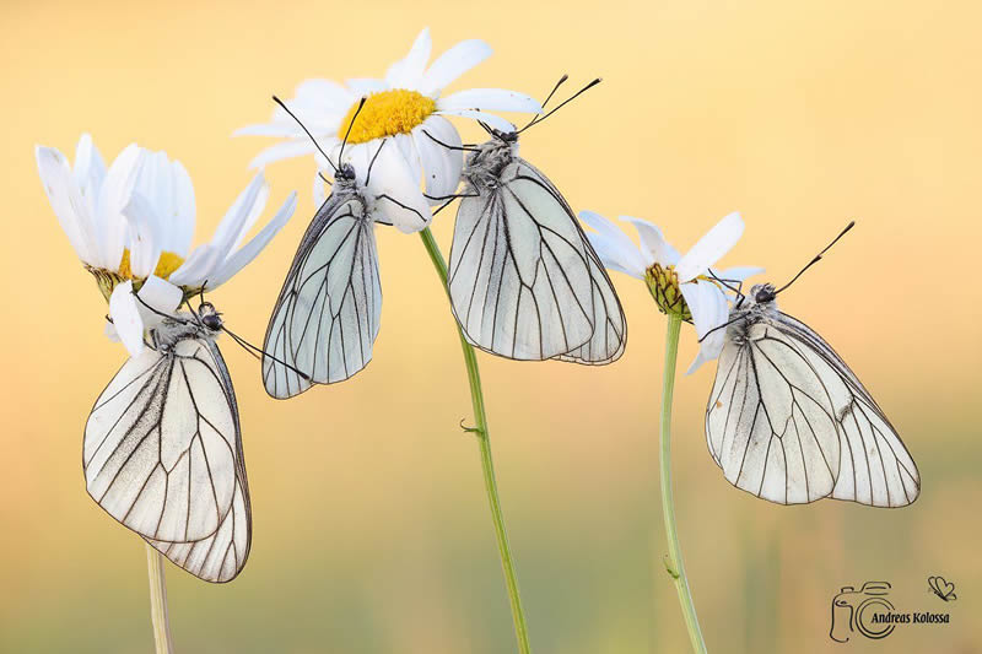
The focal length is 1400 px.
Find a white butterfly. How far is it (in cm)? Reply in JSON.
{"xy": [173, 449], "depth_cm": 20.6}
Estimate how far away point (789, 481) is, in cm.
21.9
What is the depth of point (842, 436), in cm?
22.4
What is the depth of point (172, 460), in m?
0.206
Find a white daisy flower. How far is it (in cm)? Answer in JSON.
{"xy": [395, 113], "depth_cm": 20.6}
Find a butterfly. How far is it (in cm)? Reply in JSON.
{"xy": [334, 282], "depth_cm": 21.5}
